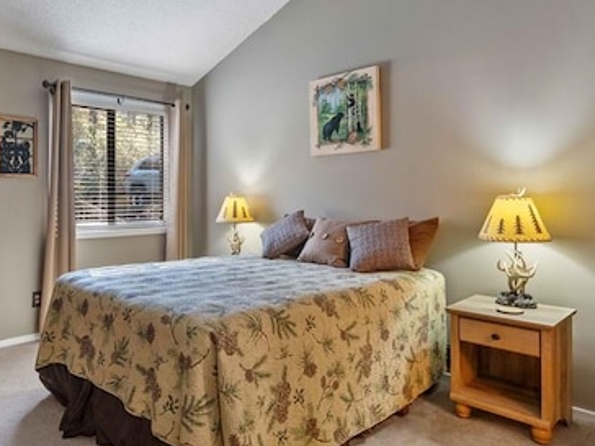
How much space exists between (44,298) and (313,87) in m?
2.71

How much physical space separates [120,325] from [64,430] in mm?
683

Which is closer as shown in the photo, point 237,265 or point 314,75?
point 237,265

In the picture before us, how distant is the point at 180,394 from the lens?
1735mm

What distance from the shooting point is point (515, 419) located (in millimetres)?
2489

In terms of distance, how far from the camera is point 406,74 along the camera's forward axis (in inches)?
130

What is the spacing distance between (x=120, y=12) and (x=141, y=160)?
1474 millimetres

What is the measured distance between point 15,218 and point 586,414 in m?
3.93

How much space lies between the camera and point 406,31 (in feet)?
10.8

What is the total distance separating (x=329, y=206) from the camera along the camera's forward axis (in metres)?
3.74

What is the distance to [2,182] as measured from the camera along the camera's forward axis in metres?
3.48

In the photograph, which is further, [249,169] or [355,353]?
[249,169]

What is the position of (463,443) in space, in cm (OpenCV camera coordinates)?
(77, 104, 241)

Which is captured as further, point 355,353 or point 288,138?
point 288,138

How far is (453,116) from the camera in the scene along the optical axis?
314cm

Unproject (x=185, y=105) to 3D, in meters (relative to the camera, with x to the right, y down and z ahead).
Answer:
(-1.12, -1.17, 4.65)

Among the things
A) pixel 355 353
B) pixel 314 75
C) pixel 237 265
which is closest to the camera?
pixel 355 353

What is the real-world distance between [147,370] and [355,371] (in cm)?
95

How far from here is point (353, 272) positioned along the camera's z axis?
2916 millimetres

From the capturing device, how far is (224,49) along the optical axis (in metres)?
4.36

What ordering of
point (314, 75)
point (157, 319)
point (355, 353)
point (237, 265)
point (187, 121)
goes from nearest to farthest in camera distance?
1. point (157, 319)
2. point (355, 353)
3. point (237, 265)
4. point (314, 75)
5. point (187, 121)

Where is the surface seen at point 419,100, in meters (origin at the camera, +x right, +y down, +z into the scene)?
(0.78, -0.81, 3.27)

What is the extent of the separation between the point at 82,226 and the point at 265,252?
1.72 metres
